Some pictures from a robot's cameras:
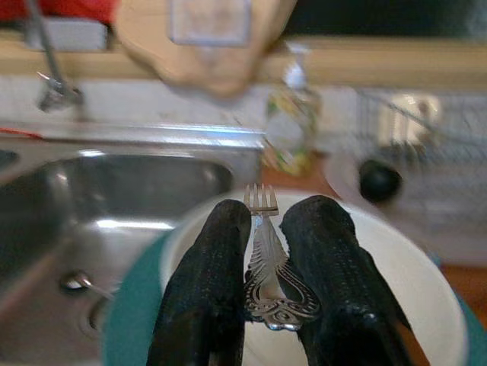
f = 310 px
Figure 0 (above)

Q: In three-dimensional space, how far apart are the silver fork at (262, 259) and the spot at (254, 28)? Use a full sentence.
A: A string stretched from the silver fork at (262, 259) to the spot at (254, 28) would measure 48.2 centimeters.
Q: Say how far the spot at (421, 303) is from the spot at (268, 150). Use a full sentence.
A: From the spot at (421, 303) to the spot at (268, 150) it is 33.4 centimeters.
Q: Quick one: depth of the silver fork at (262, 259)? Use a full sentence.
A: From the lens, the silver fork at (262, 259) is about 9.1 centimeters away.
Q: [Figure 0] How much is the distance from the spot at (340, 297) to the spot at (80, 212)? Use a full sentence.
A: The actual distance between the spot at (340, 297) and the spot at (80, 212) is close to 57.8 centimeters.
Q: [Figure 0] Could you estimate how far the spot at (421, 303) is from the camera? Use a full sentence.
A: The spot at (421, 303) has a depth from the camera of 15.7 centimeters.
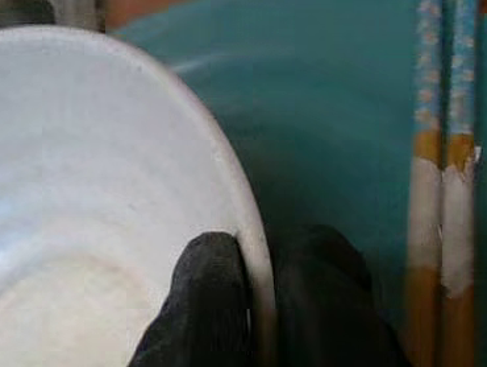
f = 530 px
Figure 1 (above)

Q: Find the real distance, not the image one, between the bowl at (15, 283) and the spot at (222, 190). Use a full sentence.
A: Measured point to point, the bowl at (15, 283) and the spot at (222, 190) are 9.4 centimeters apart.
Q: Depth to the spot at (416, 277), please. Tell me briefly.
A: The depth at the spot at (416, 277) is 11.7 centimeters.
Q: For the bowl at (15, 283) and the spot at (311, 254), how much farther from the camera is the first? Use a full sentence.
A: From the viewpoint, the bowl at (15, 283) is farther than the spot at (311, 254) by approximately 7.5 centimeters.
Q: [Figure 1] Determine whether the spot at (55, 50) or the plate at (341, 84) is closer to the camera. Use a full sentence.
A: Weighing the spot at (55, 50) against the plate at (341, 84) for camera distance, the nearer is the spot at (55, 50).
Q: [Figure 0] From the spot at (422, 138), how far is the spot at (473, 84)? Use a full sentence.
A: Measured point to point, the spot at (422, 138) and the spot at (473, 84) are 19.0 centimeters apart.
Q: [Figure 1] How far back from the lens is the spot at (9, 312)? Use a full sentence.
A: The z-distance from the camera to the spot at (9, 312) is 15.1 centimeters.
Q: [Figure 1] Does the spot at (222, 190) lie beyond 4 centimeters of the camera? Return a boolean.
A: true
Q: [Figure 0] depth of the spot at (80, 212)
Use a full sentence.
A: From where the picture was taken, the spot at (80, 212) is about 54.7 centimeters away.
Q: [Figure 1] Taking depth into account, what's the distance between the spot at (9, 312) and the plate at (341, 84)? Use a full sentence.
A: From the spot at (9, 312) to the plate at (341, 84) it is 11.9 centimeters.
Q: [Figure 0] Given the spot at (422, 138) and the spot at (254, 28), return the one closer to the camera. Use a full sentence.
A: Of the spot at (422, 138) and the spot at (254, 28), the one in front from the camera's view is the spot at (422, 138).
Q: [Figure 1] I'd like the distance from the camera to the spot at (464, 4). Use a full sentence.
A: Judging by eye, the spot at (464, 4) is 15.7 centimeters from the camera.
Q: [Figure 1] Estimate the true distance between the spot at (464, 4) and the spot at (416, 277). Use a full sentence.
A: Between the spot at (464, 4) and the spot at (416, 277), the distance is 8.6 centimeters.
